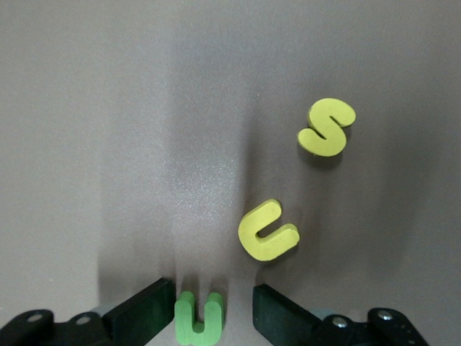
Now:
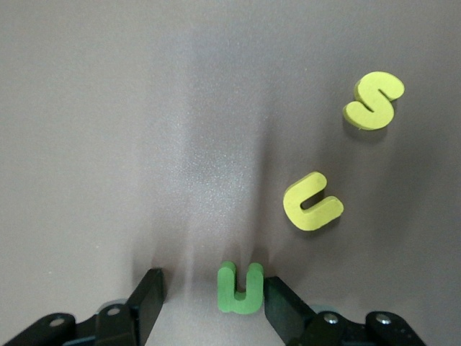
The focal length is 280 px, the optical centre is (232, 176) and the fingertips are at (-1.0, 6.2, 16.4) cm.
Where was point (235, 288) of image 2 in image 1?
[194, 320]
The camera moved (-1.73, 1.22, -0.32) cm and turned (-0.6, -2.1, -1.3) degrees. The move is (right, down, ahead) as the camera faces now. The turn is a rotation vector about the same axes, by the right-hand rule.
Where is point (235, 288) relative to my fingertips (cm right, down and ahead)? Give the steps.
Match in image 1: (194, 320)
Lens distortion: small
With the camera's turn undone = (194, 320) rotated by (0.6, 2.1, 1.3) degrees = (201, 315)
Parallax in x = 201 - 235 = -34 px
Pixels from centre = 201 - 232 = -31 px
Depth = (focal length × move right - pixels from centre × move ahead) / parallax = (280 × (-1.73) - (-31) × (-0.32)) / (-34) = (-484.4 - 9.92) / (-34) = -494.32 / (-34) = 14.5 cm
Right of the camera = (x - centre x) × depth / focal length = (235 - 232) × 14.5 / 280 = 0.2 cm
Down from the camera = (y - centre y) × depth / focal length = (288 - 176) × 14.5 / 280 = 5.8 cm
From the fingertips = (right, down, depth) - fingertips = (0.2, 5.8, 14.5) - (-1.0, 6.2, 16.4) = (1.2, -0.4, -1.9) cm
Between the fingers? yes
